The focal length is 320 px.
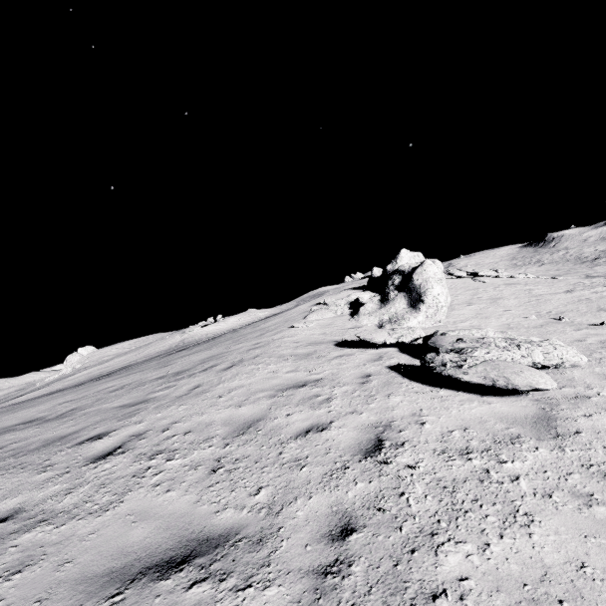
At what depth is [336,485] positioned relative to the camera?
10.9 feet

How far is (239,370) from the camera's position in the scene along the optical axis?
8.41m

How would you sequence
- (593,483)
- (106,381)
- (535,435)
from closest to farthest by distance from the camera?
(593,483) < (535,435) < (106,381)

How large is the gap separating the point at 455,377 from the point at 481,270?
63.7 feet

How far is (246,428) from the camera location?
5123mm

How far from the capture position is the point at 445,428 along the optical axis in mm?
4222

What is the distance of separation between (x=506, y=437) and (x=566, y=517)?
1376mm

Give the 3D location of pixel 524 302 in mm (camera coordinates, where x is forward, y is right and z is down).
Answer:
(14427, 9979, 8)

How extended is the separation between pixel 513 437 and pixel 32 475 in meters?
6.78

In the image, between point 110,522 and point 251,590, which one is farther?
point 110,522

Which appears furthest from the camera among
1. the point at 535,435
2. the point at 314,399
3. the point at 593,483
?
the point at 314,399

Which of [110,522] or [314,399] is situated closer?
[110,522]

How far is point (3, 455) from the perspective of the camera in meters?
6.09

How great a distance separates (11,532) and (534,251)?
98979 mm

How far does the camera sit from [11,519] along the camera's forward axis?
3.78 metres

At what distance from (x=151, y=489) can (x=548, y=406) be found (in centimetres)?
549

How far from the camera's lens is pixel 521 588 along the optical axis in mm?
2029

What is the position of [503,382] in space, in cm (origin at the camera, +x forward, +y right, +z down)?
(485, 303, 121)

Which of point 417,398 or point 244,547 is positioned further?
point 417,398

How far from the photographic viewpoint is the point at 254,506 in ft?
10.6

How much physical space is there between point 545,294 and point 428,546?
56.7ft

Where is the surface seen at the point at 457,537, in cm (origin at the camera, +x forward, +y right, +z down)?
(248, 119, 180)

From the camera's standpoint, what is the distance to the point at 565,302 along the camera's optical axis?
44.8 feet
